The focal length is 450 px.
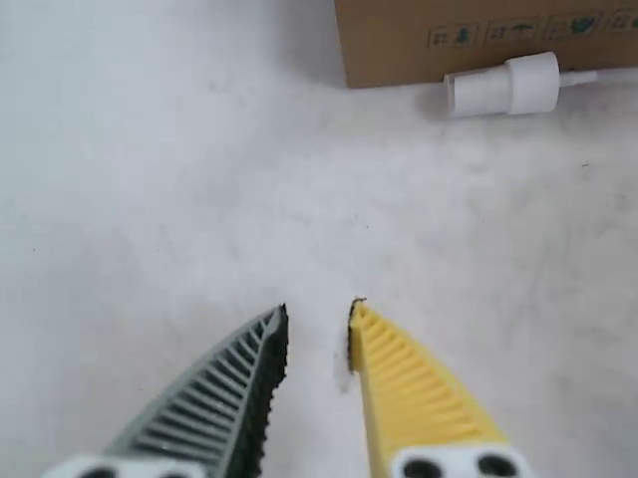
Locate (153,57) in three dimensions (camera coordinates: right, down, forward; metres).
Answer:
(-0.089, -0.098, 0.242)

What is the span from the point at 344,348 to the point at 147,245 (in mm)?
99

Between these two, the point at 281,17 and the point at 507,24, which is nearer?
the point at 507,24

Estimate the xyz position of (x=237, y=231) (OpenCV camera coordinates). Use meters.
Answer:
(-0.036, -0.004, 0.197)

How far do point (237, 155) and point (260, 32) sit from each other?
7.5 cm

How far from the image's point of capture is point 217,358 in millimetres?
104

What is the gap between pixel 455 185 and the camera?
191mm

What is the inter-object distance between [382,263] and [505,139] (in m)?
0.08

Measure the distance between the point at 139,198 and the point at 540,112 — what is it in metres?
0.18

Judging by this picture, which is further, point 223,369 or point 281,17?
point 281,17

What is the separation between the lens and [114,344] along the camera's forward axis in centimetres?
18.6

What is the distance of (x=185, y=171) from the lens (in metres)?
0.21

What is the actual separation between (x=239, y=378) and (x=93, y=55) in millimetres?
227

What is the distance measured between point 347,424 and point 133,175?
14.9cm

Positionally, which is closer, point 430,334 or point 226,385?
point 226,385

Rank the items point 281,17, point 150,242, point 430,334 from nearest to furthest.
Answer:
1. point 430,334
2. point 150,242
3. point 281,17

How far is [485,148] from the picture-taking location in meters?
0.20

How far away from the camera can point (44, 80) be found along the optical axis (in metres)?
0.25

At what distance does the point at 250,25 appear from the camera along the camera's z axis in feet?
0.79

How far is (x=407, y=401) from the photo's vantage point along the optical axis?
94 millimetres

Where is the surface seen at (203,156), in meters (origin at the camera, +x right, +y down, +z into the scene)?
(-0.055, -0.040, 0.214)

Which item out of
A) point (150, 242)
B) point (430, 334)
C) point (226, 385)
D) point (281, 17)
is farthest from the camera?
point (281, 17)

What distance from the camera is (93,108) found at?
23.5 centimetres
